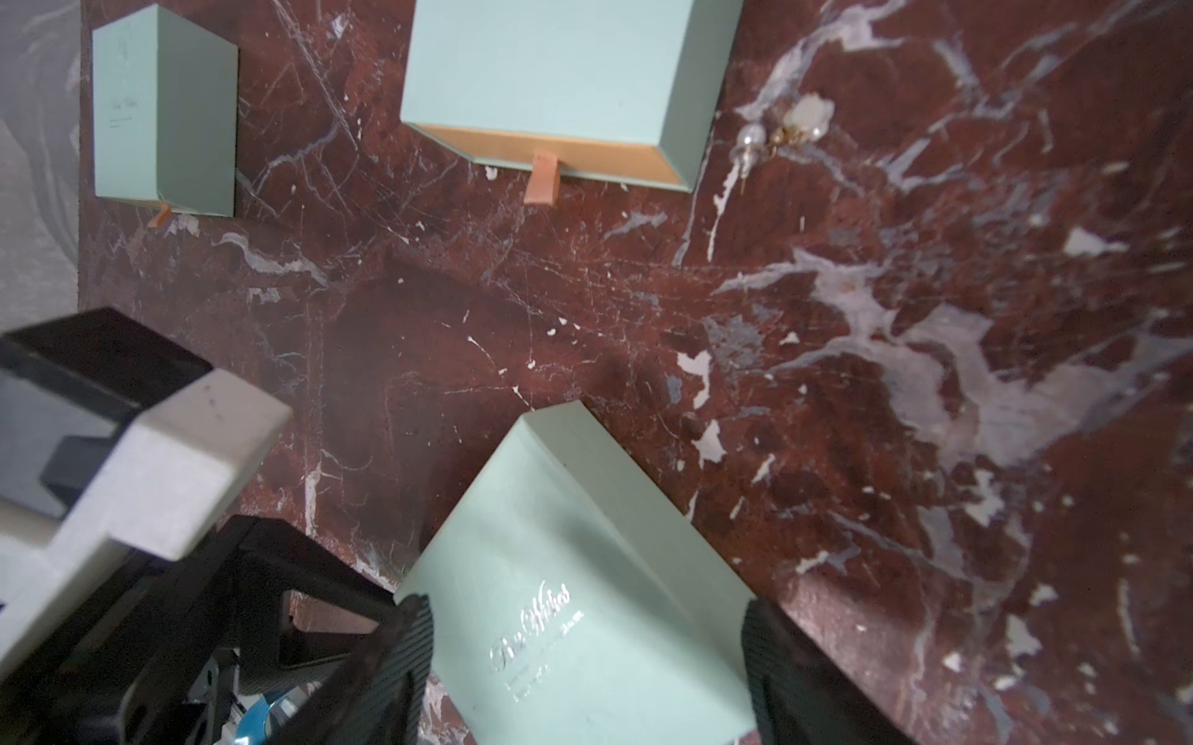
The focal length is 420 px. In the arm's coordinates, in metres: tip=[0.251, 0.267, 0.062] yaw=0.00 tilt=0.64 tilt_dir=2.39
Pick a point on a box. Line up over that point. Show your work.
Box: at (590, 603)
Going straight down, the gripper lands at: (617, 578)
Gap right in the picture: about -0.008 m
Gap up in the picture: about -0.009 m
Picture right, in the arm's axes = (cos(yaw), sin(yaw)) = (cos(0.00), sin(0.00)) = (1.000, 0.000)
Picture up, in the arm's axes = (-sin(yaw), cos(yaw)) = (0.000, 1.000)
Move = gap right * picture right + gap up * picture up = -0.008 * (1.000, 0.000) + (-0.009) * (0.000, 1.000) = (-0.008, -0.009) m
New position = tip + move = (0.251, 0.267) + (-0.008, -0.009) = (0.243, 0.258) m
Length of the move = sqrt((-0.008)^2 + (-0.009)^2) = 0.012 m
Already lined up (within 0.02 m)? 0.012 < 0.02, so yes
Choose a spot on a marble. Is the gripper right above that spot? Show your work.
Marble: at (880, 350)
Going straight down, the gripper lands at: (617, 578)
Gap right in the picture: about 0.059 m
Gap up in the picture: about 0.056 m
Picture right, in the arm's axes = (cos(yaw), sin(yaw)) = (cos(0.00), sin(0.00)) = (1.000, 0.000)
Picture up, in the arm's axes = (-sin(yaw), cos(yaw)) = (0.000, 1.000)
Move = gap right * picture right + gap up * picture up = 0.059 * (1.000, 0.000) + 0.056 * (0.000, 1.000) = (0.059, 0.056) m
New position = tip + move = (0.251, 0.267) + (0.059, 0.056) = (0.310, 0.323) m
Length of the move = sqrt(0.059^2 + 0.056^2) = 0.081 m
Lined up (within 0.02 m)? 0.081 >= 0.02, so no
